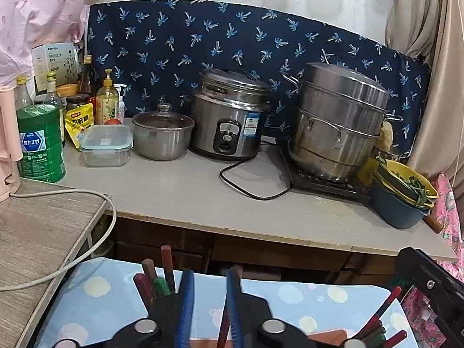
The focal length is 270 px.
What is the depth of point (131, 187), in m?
0.63
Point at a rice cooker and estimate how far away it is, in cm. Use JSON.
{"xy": [231, 116], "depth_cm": 73.2}
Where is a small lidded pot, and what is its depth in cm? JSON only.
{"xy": [162, 133], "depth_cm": 71.7}
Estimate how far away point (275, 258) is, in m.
0.73
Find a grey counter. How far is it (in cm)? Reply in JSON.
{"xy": [192, 189], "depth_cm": 66.1}
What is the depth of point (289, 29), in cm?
79.0
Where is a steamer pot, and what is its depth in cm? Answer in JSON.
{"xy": [339, 120], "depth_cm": 62.4}
